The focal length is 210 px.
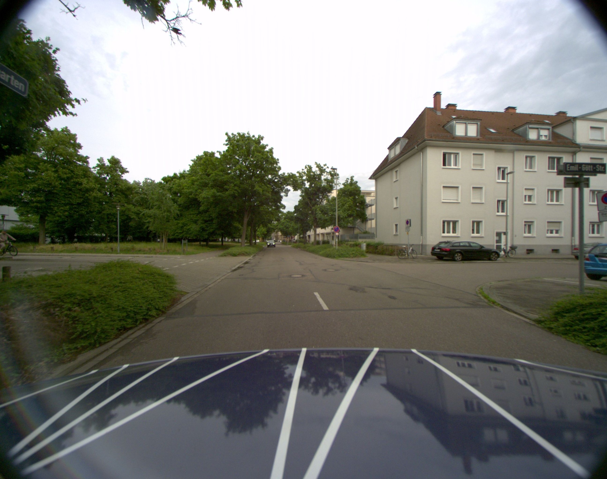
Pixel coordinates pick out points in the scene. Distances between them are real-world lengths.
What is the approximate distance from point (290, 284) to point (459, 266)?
1186 centimetres

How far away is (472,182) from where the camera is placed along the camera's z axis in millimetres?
19381

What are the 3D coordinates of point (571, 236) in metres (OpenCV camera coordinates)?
(25.61, -0.51, 20.48)

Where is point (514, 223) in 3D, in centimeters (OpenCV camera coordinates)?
(1958, -172, 1991)

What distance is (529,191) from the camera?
66.2ft

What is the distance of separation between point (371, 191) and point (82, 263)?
52.0m

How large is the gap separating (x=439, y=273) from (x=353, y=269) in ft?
14.1

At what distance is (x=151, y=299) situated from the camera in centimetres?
443

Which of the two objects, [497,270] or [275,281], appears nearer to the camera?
[275,281]

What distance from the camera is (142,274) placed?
573 centimetres

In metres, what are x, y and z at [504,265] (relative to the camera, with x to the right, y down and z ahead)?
(13.26, 1.56, 14.15)

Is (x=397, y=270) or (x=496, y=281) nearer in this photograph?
(x=496, y=281)

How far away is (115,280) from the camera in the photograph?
15.1 feet

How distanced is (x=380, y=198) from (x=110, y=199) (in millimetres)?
34564

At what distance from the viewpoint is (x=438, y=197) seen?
19022 millimetres

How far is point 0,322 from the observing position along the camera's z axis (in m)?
2.90

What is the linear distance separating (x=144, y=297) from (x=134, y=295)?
0.22 m

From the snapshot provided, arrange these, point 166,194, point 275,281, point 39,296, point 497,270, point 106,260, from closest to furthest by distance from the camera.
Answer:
point 39,296 → point 275,281 → point 497,270 → point 106,260 → point 166,194

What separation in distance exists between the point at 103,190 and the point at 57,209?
27.1ft

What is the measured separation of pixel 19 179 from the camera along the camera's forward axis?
18.0 metres

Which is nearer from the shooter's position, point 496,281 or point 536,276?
point 496,281

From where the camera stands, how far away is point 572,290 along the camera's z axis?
7.13 metres

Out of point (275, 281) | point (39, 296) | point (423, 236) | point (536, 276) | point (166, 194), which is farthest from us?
point (166, 194)
